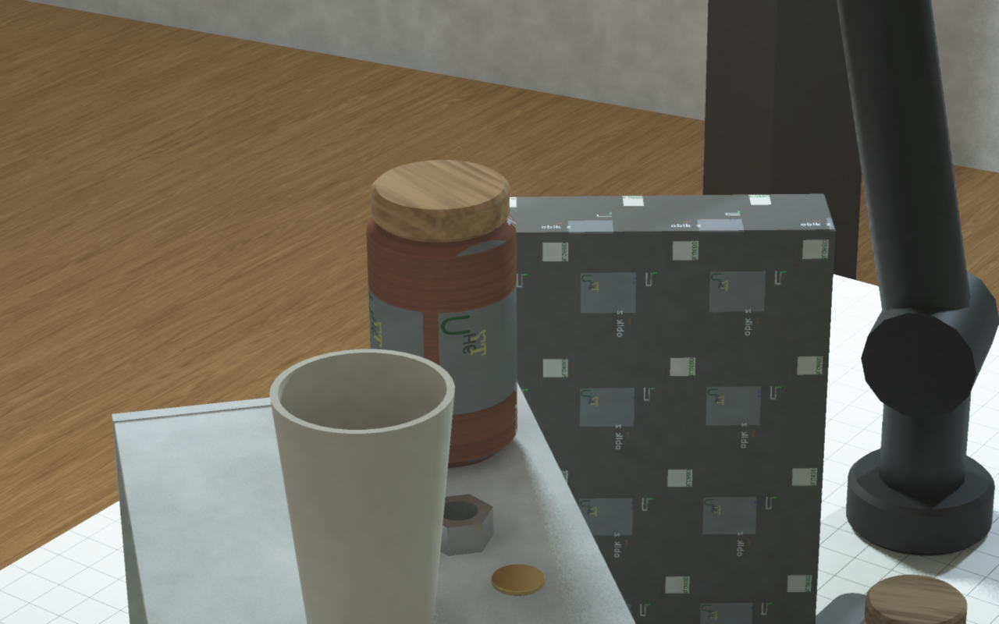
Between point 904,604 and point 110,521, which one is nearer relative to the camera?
point 904,604

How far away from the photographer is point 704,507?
148.3 centimetres

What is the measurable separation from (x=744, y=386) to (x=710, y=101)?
2178 millimetres

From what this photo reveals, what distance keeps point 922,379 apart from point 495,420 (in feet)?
1.83

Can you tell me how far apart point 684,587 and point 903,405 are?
214mm

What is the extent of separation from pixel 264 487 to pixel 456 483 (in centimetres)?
8.4

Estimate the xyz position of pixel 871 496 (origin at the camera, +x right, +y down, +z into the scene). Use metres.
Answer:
(0.242, 0.120, 1.660)

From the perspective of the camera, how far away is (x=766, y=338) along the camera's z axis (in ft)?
4.71

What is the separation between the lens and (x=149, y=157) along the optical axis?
4539 mm

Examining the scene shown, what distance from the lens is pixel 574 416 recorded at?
57.34 inches

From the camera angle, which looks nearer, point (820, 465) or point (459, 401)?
point (459, 401)

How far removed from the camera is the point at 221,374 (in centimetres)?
376.2

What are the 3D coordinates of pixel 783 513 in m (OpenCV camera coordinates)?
(0.166, 0.117, 1.485)

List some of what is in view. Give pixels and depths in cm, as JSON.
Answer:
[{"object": "cup", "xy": [365, 482], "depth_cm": 93.7}, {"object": "coin", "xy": [517, 579], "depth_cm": 103.6}]

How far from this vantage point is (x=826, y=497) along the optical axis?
1.73 m

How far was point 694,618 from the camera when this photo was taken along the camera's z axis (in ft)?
4.97

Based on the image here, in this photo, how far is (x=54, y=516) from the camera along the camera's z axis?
11.108ft

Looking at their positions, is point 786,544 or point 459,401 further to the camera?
point 786,544
